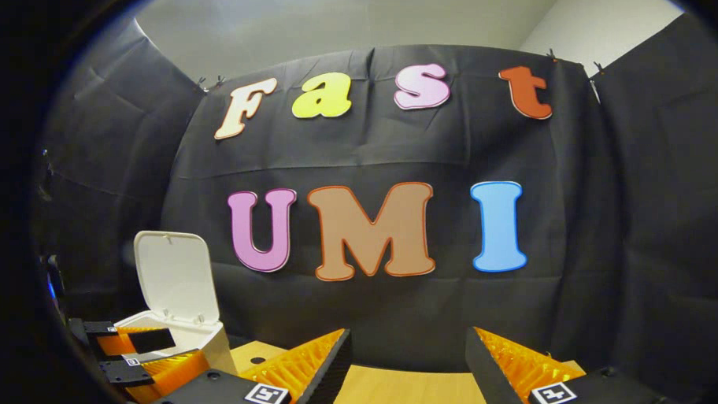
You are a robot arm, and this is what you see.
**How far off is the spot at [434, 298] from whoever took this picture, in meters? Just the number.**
0.658

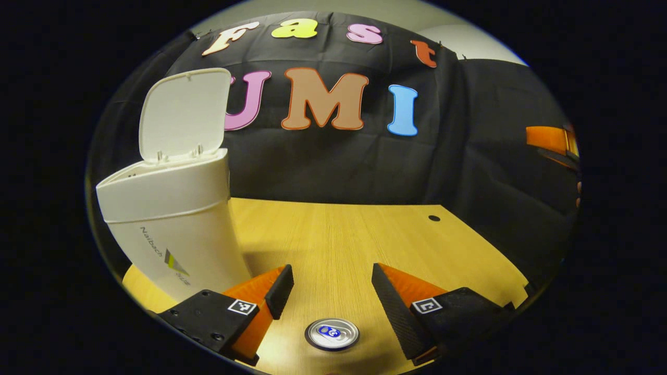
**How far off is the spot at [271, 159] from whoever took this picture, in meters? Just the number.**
0.628

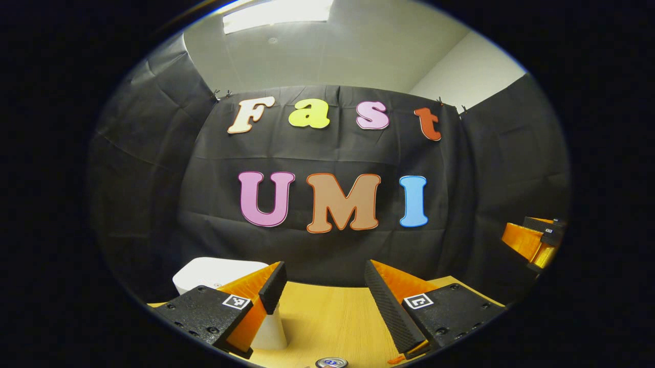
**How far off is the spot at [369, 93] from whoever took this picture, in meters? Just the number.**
0.780

